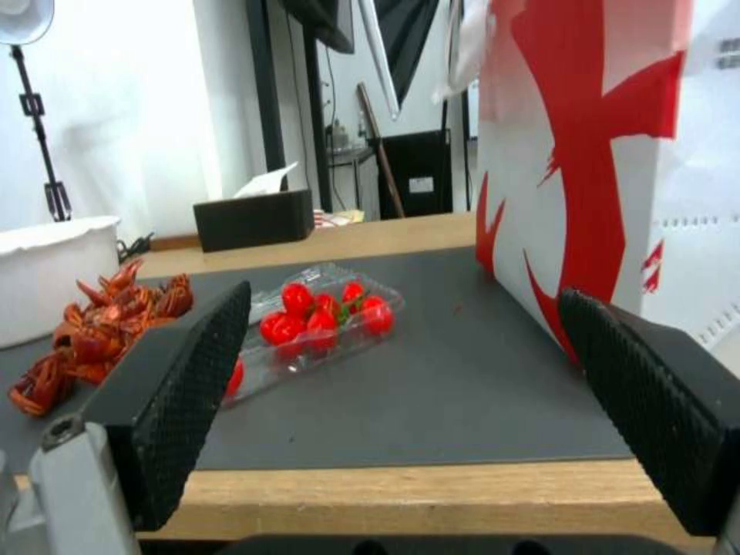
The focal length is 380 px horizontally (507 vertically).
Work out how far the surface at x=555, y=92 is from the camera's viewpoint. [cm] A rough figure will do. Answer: ~26 centimeters
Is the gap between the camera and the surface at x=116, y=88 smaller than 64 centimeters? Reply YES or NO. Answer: NO
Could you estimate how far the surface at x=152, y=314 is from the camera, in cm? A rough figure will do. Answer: ~40 centimeters
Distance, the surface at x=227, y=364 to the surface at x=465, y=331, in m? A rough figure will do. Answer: ~0.29 meters
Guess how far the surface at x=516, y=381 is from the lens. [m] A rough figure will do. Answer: ~0.28 meters
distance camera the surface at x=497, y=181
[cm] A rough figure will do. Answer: ~38 centimeters
